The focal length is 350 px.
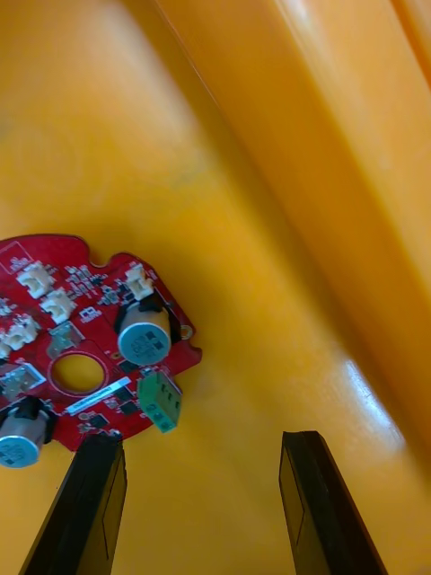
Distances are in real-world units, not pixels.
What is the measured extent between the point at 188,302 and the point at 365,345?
71mm

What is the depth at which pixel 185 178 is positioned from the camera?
11.7 cm

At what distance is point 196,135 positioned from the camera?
0.373ft

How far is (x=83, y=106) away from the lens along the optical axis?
11.0 centimetres

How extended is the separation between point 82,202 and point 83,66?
42 millimetres

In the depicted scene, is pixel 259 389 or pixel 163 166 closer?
pixel 163 166

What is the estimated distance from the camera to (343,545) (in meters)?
0.07

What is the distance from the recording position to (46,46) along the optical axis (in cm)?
10.5

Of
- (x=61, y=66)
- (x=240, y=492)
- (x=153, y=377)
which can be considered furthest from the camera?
(x=240, y=492)

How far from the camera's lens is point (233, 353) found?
137mm

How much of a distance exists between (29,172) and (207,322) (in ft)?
0.26

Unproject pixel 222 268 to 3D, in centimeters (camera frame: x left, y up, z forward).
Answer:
(-0.5, 0.4, 12.7)

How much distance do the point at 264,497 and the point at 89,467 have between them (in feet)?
0.34

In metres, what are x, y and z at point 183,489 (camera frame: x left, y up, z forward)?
(0.010, -0.093, 0.156)

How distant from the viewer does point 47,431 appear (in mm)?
131

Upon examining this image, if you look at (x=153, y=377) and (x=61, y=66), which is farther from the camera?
(x=153, y=377)

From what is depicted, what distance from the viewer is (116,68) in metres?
0.11
